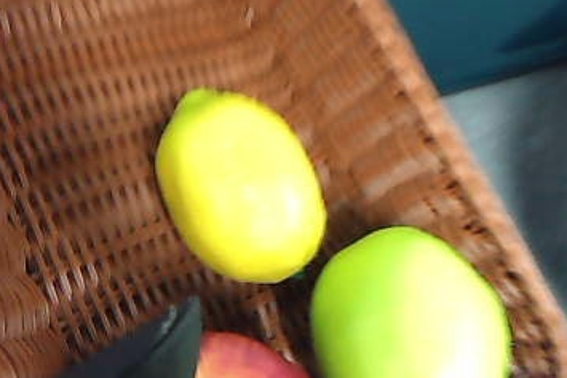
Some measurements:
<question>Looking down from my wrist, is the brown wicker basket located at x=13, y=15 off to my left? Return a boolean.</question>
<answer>True</answer>
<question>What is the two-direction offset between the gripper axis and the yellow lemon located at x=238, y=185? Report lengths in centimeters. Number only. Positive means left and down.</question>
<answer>(5.3, 2.1)</answer>
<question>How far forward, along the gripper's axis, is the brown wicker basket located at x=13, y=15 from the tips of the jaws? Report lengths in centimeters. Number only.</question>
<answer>19.0</answer>
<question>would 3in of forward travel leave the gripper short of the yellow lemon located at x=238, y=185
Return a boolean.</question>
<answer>True</answer>
